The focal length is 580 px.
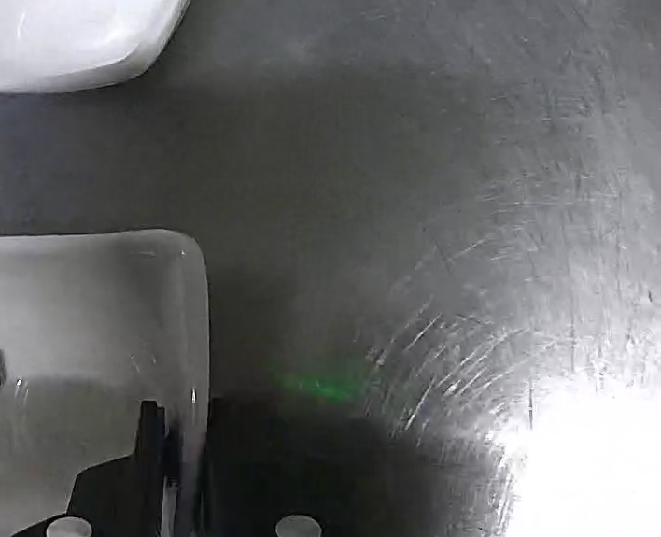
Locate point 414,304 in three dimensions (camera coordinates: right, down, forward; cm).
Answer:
(1.7, 0.7, 11.6)

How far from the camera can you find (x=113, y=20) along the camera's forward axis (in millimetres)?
126

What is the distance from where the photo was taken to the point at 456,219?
117 mm

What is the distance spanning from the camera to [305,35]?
12.8cm

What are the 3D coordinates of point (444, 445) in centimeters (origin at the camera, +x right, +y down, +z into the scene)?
(2.5, 3.5, 11.1)

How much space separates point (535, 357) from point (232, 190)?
0.075m

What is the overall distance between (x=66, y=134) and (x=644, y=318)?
0.476 feet

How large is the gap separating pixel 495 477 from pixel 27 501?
0.104 m

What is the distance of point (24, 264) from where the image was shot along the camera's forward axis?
116 millimetres

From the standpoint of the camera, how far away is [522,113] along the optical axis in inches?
4.60

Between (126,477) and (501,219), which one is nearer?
(126,477)

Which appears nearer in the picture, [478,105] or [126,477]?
[126,477]

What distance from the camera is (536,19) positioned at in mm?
119

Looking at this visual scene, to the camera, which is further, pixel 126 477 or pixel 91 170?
pixel 91 170

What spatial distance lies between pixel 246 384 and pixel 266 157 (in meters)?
0.050

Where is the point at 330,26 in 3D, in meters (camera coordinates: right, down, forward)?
(0.002, -0.057, 0.127)

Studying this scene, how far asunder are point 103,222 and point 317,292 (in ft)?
0.179

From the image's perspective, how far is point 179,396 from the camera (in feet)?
0.365

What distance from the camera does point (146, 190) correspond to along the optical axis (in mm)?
128

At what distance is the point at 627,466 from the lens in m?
0.104

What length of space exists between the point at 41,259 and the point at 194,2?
0.253 feet
